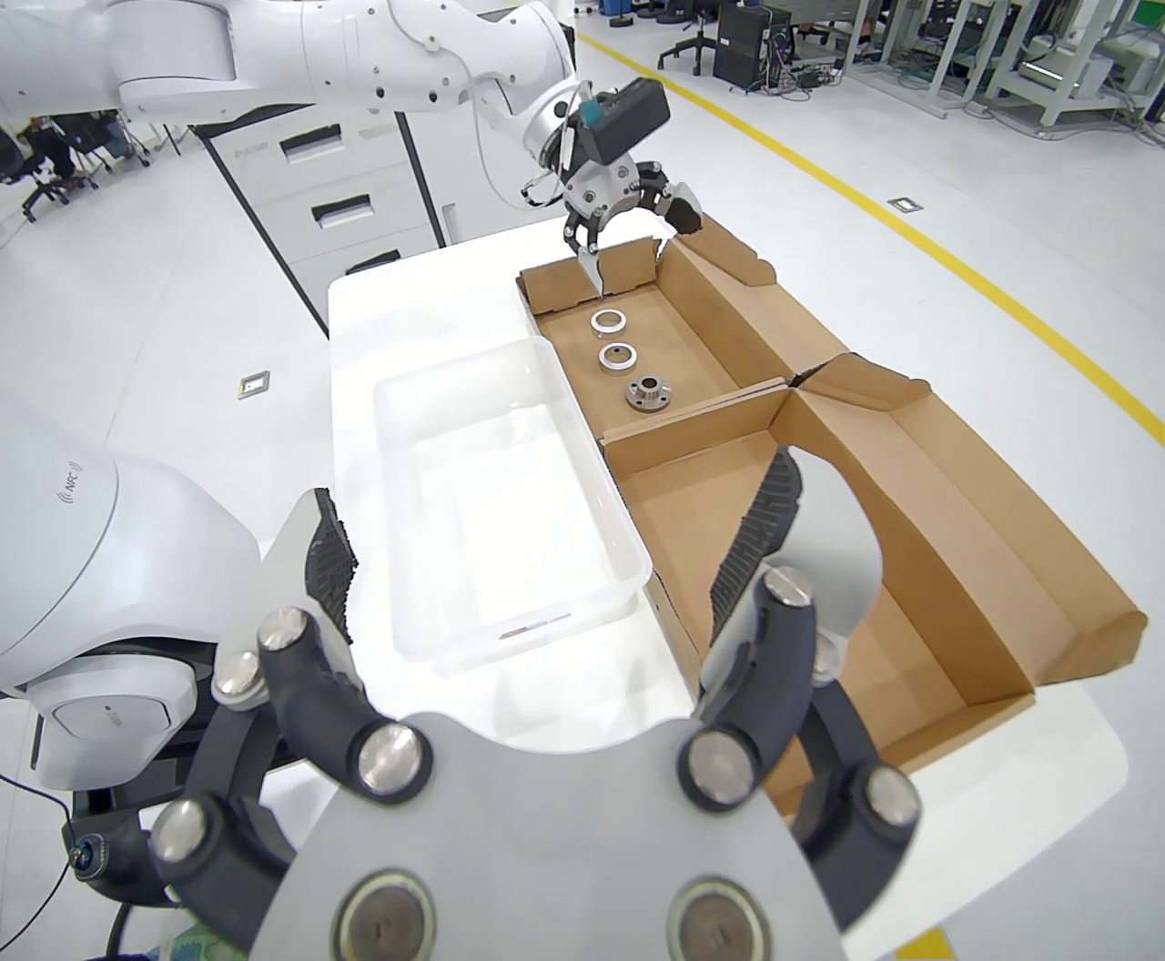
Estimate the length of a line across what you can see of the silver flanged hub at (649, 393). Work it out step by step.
Actual size ≈ 5.4 cm
Edges: (626, 393), (671, 393)
Apparent size = 671 - 626 = 45 px
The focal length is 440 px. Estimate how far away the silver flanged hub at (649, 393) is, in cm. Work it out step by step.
Depth = focal length · actual size / apparent size = 440 · 5.4 / 45 = 52.8 cm
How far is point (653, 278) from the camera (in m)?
0.673
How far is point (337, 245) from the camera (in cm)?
100.1
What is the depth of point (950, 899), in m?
0.264
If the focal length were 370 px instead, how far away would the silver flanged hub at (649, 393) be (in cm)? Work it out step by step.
Depth = focal length · actual size / apparent size = 370 · 5.4 / 45 = 44.4 cm
